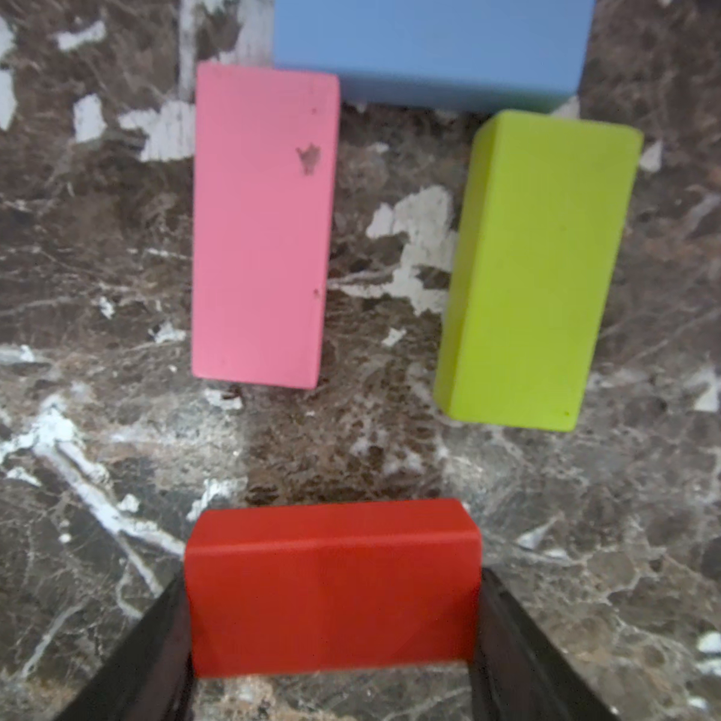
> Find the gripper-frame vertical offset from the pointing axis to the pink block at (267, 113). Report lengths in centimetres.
9.3 centimetres up
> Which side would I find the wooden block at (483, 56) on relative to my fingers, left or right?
Right
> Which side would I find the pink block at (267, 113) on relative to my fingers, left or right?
Left
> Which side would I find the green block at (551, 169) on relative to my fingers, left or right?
Right
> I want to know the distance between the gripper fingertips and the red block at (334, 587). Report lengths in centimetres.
1.1 centimetres
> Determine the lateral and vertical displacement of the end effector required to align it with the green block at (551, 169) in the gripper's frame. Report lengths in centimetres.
4.3 centimetres to the right, then 8.4 centimetres up
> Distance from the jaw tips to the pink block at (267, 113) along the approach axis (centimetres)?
3.0 centimetres
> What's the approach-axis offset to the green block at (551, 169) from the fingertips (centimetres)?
2.6 centimetres
